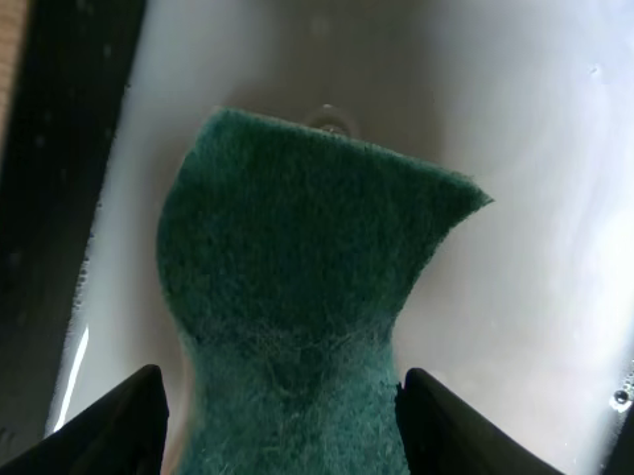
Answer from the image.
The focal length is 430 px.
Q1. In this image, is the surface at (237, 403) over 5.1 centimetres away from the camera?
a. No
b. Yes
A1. b. Yes

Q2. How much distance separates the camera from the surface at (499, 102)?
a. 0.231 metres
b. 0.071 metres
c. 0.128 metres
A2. c. 0.128 metres

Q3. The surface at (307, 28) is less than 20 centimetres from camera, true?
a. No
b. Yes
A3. b. Yes

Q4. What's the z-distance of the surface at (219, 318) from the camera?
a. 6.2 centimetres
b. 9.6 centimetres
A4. b. 9.6 centimetres

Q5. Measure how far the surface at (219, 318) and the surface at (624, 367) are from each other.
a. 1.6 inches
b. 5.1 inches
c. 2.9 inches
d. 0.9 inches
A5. b. 5.1 inches

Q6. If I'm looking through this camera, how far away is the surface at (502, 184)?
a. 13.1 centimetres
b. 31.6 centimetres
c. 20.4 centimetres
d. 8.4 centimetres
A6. a. 13.1 centimetres

